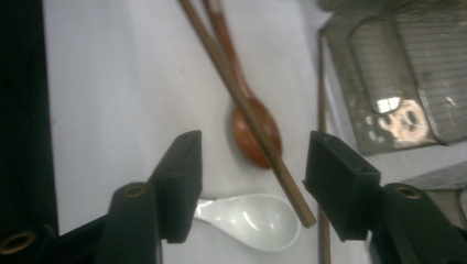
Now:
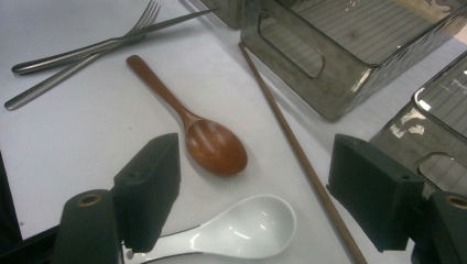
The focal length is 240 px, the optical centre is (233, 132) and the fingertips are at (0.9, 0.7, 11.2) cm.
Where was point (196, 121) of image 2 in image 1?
[247, 98]
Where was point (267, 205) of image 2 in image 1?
[281, 209]
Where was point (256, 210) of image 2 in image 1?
[270, 208]
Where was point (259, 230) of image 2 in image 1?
[267, 226]
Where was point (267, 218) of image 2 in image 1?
[277, 220]
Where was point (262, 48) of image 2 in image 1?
[341, 47]
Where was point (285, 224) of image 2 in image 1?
[290, 232]
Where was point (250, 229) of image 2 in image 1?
[260, 222]
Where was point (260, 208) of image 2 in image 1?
[274, 208]
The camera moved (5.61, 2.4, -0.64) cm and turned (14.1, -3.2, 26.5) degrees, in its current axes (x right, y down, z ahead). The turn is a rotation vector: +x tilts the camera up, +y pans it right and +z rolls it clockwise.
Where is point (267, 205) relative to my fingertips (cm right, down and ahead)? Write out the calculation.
Match in image 1: (281, 209)
Lens distortion: small
Without the rotation = (281, 209) rotated by (-14.1, 3.2, -26.5) degrees = (348, 243)
Disparity in x = 348 - 267 = 81 px
Pixels from centre = 348 - 233 = 115 px
Depth = (focal length * move right - pixels from centre * move ahead) / disparity = (240 * 5.61 - 115 * (-0.64)) / 81 = (1346.4 - (-73.6)) / 81 = 1420 / 81 = 17.5 cm
Right of the camera = (x - centre x) * depth / focal length = (267 - 233) * 17.5 / 240 = 2.5 cm
Down from the camera = (y - centre y) * depth / focal length = (205 - 132) * 17.5 / 240 = 5.3 cm
Offset = (right, down, depth) - fingertips = (2.5, 5.3, 17.5) - (0.9, 0.7, 11.2) = (1.6, 4.6, 6.3) cm
Would closing now pinch that exact spot? no
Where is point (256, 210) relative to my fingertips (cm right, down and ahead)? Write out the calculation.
Match in image 1: (270, 208)
Lens distortion: small
Without the rotation = (270, 208) rotated by (-14.1, 3.2, -26.5) degrees = (337, 247)
Disparity in x = 337 - 256 = 81 px
Pixels from centre = 337 - 233 = 104 px
Depth = (focal length * move right - pixels from centre * move ahead) / disparity = (240 * 5.61 - 104 * (-0.64)) / 81 = (1346.4 - (-66.56)) / 81 = 1412.96 / 81 = 17.4 cm
Right of the camera = (x - centre x) * depth / focal length = (256 - 233) * 17.4 / 240 = 1.7 cm
Down from the camera = (y - centre y) * depth / focal length = (210 - 132) * 17.4 / 240 = 5.7 cm
Offset = (right, down, depth) - fingertips = (1.7, 5.7, 17.4) - (0.9, 0.7, 11.2) = (0.8, 5.0, 6.2) cm
Would closing now pinch that exact spot? no
